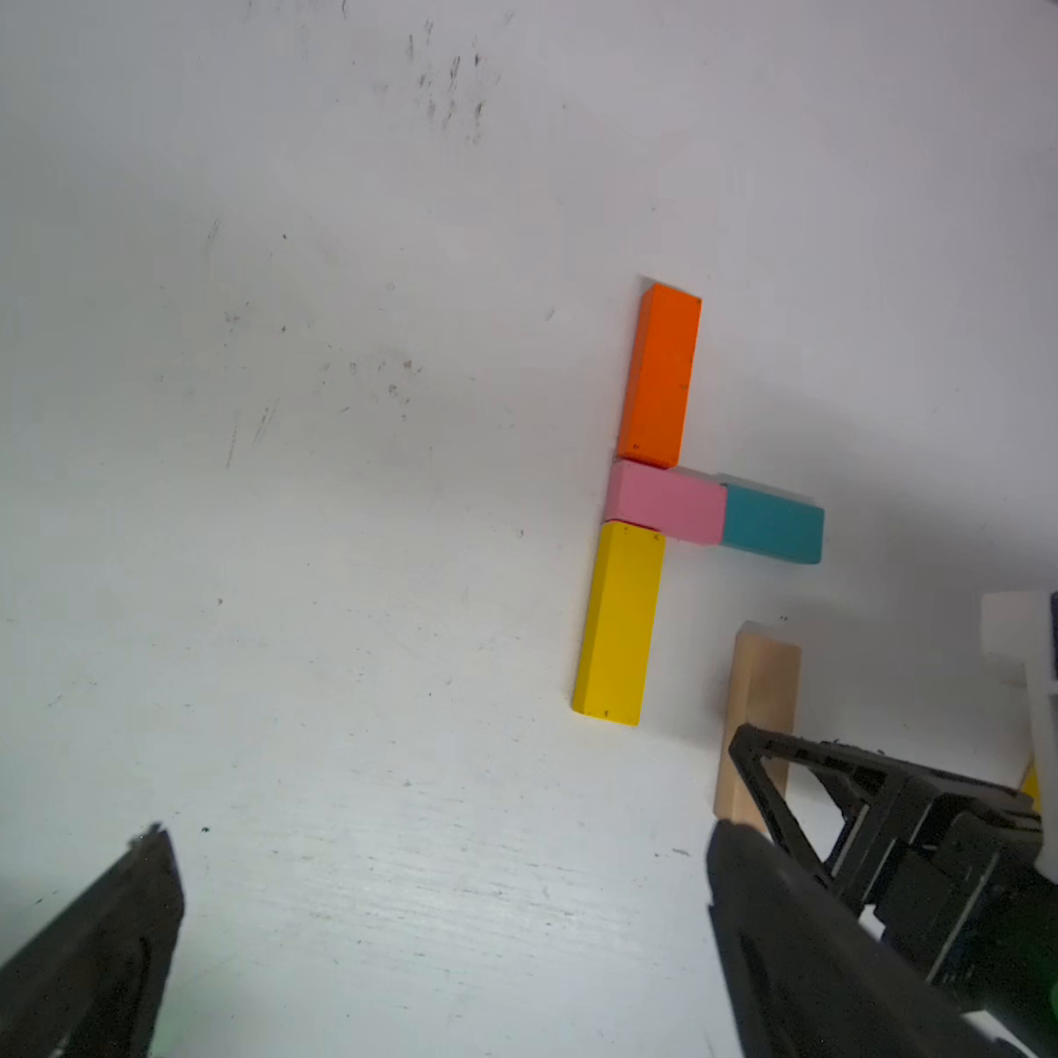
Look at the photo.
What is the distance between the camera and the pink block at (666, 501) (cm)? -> 29.7 cm
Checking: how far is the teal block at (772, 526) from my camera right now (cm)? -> 30.7 cm
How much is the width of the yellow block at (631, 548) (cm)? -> 3.3 cm
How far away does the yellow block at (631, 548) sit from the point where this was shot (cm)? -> 29.0 cm
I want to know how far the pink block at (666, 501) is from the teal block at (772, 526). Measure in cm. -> 6.1 cm
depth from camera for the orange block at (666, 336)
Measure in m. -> 0.308 m
